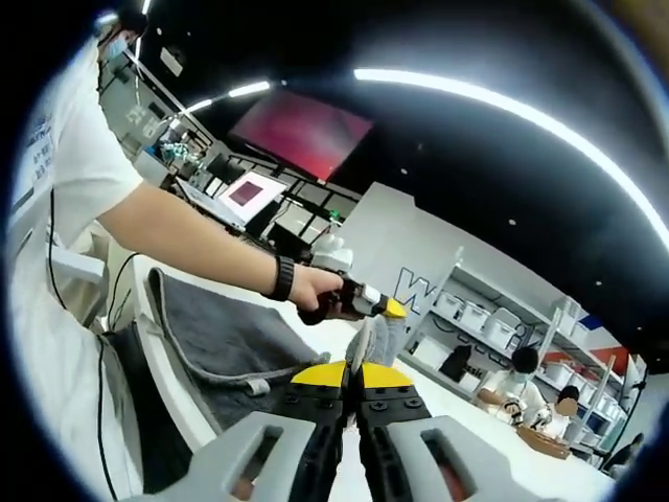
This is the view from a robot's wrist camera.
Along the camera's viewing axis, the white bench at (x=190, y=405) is 12.7cm out.
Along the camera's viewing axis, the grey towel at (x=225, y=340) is 25.9cm out.
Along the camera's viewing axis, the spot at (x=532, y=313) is 173.5cm out.
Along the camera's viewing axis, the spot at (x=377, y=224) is 314.0cm out.
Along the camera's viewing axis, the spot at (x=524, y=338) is 209.5cm out.
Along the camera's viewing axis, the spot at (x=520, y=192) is 176.9cm out.
